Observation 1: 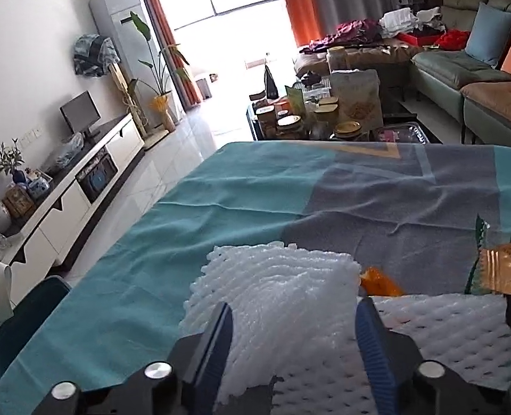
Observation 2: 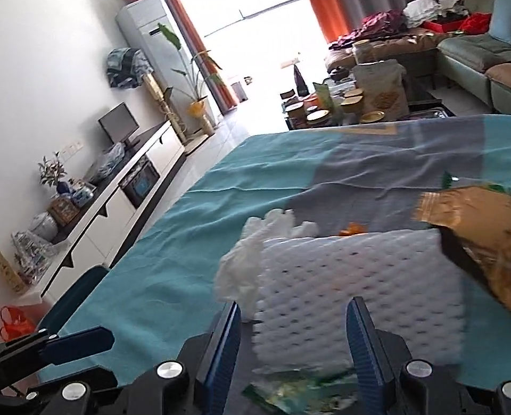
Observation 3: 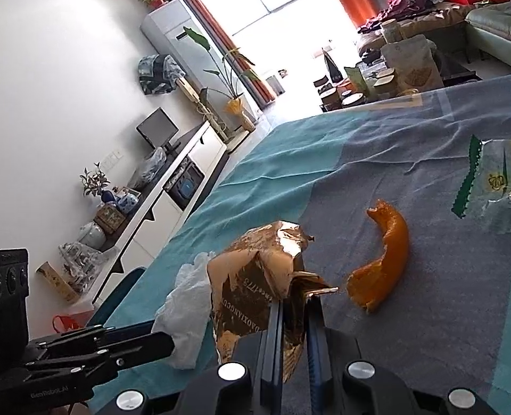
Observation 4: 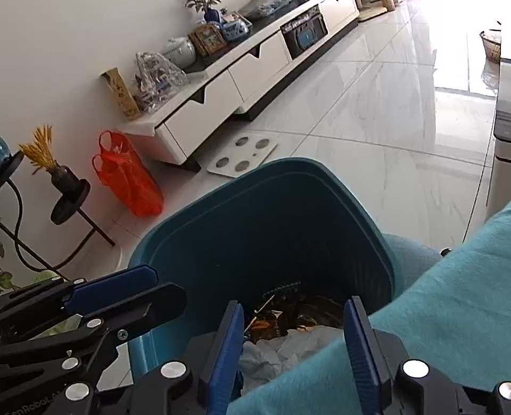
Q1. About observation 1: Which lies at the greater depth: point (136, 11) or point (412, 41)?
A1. point (136, 11)

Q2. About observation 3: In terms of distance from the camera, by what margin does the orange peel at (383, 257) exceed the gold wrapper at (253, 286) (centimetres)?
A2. 3

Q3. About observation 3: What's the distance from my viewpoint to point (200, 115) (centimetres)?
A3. 343

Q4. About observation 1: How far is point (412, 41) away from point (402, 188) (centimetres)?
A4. 247

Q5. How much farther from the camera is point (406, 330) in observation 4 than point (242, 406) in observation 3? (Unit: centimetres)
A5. 5

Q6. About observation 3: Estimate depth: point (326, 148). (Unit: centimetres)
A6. 32

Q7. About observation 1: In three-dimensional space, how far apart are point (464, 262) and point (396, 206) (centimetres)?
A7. 8

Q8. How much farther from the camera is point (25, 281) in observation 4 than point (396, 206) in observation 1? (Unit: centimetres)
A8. 106

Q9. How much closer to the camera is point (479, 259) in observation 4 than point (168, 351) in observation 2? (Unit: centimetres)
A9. 10

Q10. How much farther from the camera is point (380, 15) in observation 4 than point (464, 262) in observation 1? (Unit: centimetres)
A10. 220

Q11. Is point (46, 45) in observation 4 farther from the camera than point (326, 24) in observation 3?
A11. No

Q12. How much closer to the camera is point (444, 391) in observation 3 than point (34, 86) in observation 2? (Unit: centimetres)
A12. 183

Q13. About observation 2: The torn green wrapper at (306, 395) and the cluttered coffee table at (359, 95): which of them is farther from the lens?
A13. cluttered coffee table

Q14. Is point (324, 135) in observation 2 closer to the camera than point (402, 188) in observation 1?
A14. No

